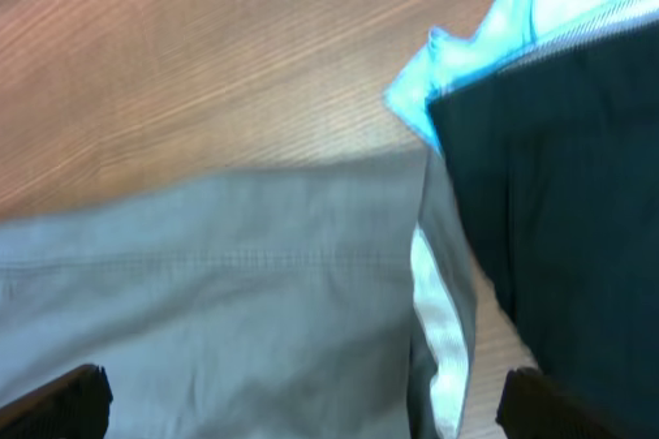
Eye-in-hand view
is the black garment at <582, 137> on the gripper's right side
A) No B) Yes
B
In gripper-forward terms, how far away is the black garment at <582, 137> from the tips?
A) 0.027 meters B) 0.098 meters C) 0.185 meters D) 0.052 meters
C
